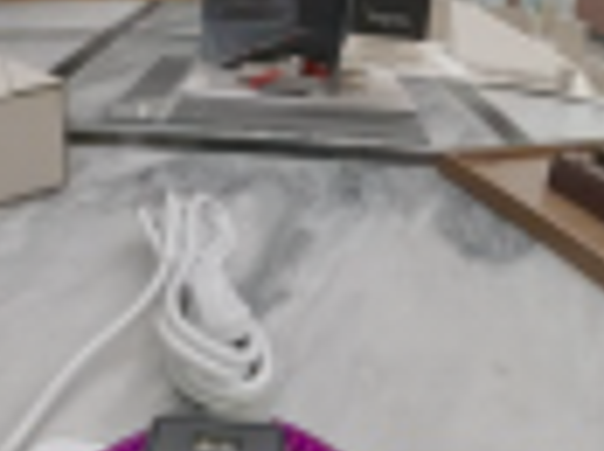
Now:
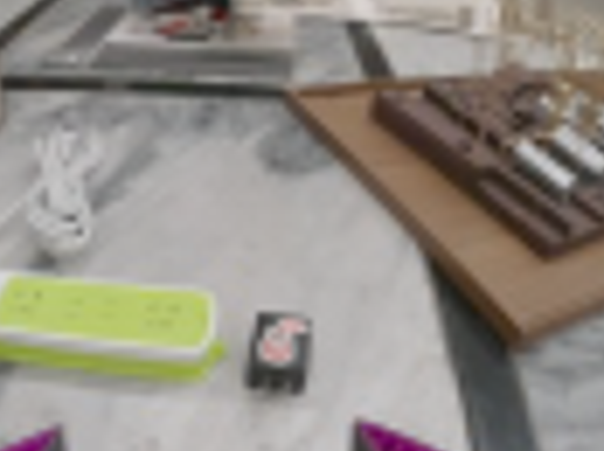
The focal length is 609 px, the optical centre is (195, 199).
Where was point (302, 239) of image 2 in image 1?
[558, 354]
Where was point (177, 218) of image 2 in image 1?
[381, 333]
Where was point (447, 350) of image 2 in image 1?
out of view
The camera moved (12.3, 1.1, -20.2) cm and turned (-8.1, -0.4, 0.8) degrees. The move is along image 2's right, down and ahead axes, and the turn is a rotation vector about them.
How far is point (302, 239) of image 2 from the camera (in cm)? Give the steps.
Same point in image 1: (558, 354)
Lens distortion: too large to triangulate
Depth: about 50.8 cm
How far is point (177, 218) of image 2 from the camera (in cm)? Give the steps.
Same point in image 1: (381, 333)
Lens distortion: too large to triangulate
Depth: about 53.3 cm
